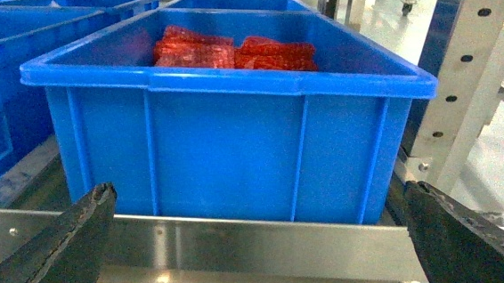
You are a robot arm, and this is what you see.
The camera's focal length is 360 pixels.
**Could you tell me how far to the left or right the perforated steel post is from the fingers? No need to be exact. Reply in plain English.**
About 25 cm to the right.

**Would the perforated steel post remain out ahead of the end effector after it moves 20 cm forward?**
Yep

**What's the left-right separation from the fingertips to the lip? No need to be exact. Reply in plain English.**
Should be 1 cm to the left.

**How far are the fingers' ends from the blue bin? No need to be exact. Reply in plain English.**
Looks like 22 cm.

